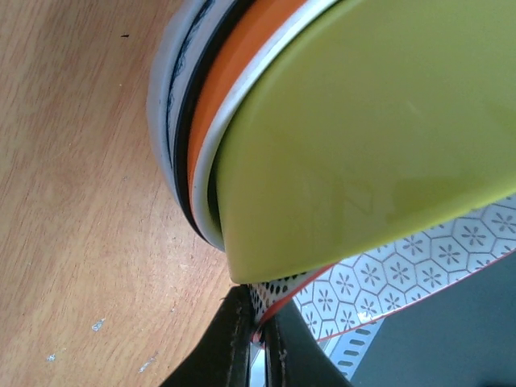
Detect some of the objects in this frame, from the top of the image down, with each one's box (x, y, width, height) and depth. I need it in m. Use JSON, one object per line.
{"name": "yellow-green bowl", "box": [214, 0, 302, 283], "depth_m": 0.060}
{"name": "orange bowl", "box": [187, 0, 149, 250], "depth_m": 0.069}

